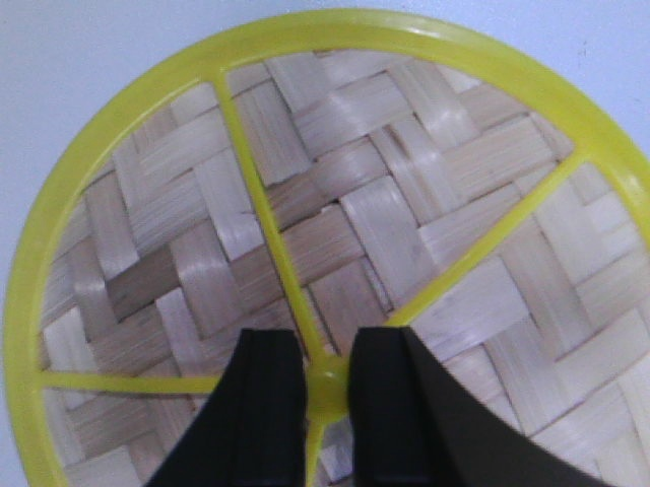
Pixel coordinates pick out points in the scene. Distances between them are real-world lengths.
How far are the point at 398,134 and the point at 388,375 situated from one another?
7.2 cm

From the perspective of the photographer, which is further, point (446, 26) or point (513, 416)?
point (446, 26)

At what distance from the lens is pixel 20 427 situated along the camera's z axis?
0.142 m

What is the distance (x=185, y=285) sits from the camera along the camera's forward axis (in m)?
0.134

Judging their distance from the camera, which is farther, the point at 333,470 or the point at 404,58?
the point at 404,58

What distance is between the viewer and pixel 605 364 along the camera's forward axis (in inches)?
5.17

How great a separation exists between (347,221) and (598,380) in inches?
3.01

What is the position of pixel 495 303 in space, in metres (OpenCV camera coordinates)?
(0.045, 0.019, 0.131)

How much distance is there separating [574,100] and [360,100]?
0.201 feet

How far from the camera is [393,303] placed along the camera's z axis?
129 mm

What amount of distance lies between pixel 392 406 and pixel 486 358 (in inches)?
1.96

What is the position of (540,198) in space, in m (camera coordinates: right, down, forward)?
(0.060, -0.009, 0.138)

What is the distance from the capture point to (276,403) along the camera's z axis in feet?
0.283

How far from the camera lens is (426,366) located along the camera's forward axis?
92 mm

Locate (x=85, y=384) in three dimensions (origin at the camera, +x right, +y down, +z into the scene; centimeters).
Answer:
(-6.5, 4.2, 13.9)

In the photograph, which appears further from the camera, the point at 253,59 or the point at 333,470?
the point at 253,59

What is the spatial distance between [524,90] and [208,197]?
95mm

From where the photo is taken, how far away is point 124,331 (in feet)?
0.450

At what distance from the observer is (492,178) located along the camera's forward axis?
0.139 metres

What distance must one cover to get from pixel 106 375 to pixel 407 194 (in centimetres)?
9.6

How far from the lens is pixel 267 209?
13.6 centimetres
